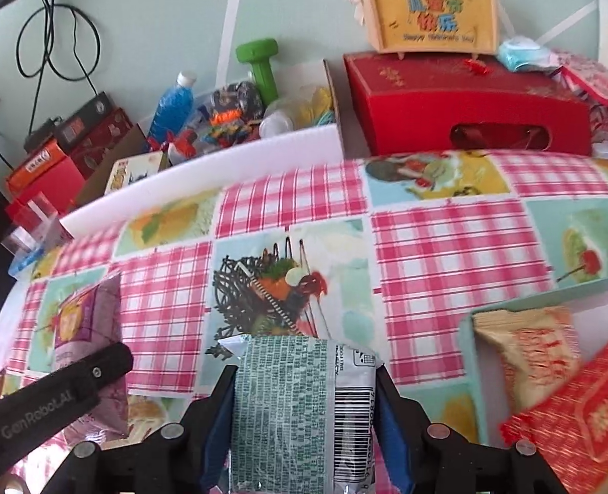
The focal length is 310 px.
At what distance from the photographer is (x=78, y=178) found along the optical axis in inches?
17.02

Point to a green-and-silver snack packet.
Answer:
(296,409)

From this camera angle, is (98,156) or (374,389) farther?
(98,156)

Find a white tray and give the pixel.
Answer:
(597, 292)

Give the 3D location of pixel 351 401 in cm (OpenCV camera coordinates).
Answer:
(1.6, 5.0, 9.1)

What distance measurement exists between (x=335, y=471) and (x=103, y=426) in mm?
125

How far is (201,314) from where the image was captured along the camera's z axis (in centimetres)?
21.3

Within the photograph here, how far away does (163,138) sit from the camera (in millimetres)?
503

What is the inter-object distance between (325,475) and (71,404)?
90mm

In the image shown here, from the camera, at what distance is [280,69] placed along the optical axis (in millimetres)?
501

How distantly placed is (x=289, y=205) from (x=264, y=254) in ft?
0.157

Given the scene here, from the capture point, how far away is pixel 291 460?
3.21 inches

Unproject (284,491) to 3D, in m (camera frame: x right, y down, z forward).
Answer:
(-0.006, 0.078, 0.076)

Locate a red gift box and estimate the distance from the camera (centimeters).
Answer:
(460, 108), 30.0 centimeters

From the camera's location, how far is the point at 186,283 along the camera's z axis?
0.231m

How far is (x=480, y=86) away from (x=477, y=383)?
0.342m

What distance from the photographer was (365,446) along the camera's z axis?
83 millimetres

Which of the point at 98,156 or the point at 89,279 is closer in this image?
the point at 89,279

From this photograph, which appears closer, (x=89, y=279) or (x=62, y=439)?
(x=62, y=439)

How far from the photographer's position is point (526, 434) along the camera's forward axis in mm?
81

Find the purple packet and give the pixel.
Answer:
(87,319)

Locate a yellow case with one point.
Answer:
(431, 18)
